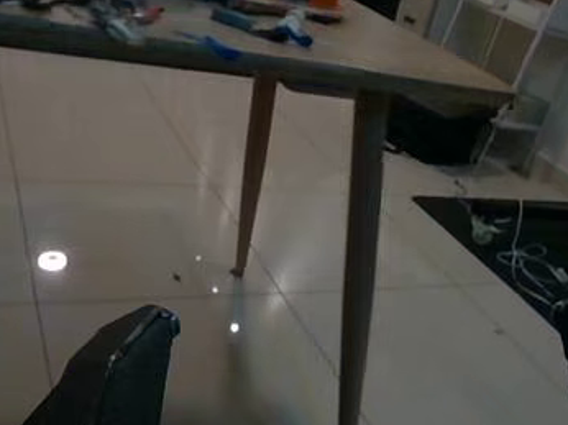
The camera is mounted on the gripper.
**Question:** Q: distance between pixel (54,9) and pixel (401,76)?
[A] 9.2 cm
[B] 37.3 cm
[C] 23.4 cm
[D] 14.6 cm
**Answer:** B

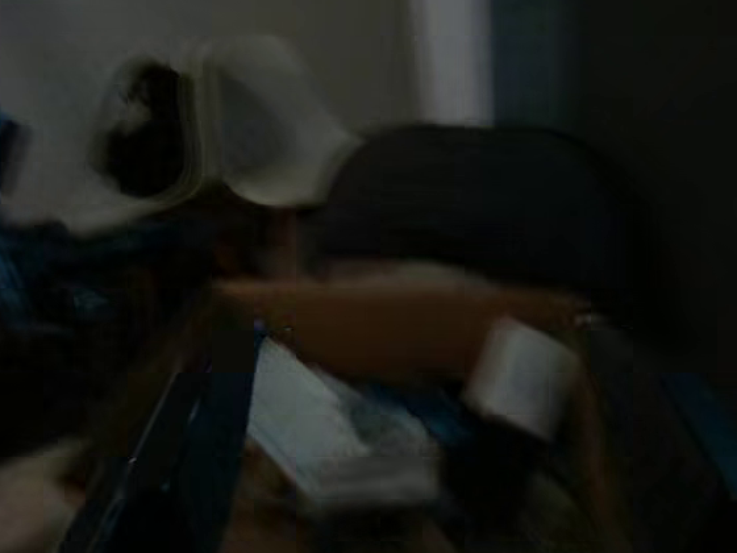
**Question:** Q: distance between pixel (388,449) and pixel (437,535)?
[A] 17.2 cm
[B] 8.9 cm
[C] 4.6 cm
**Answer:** B

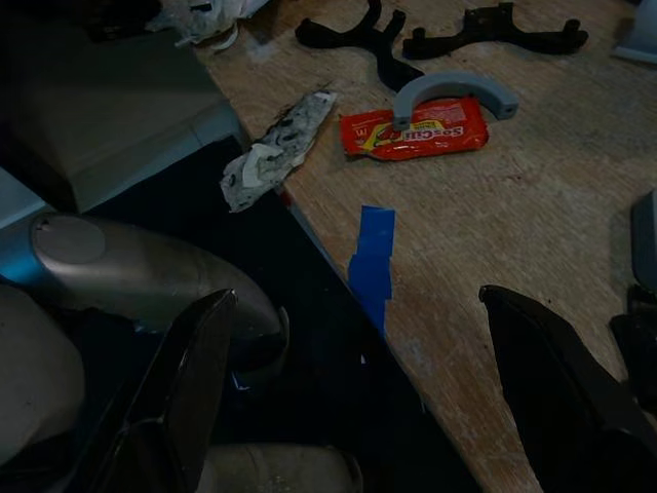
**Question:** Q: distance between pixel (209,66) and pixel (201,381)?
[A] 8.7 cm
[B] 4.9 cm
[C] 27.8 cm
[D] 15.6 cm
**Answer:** C

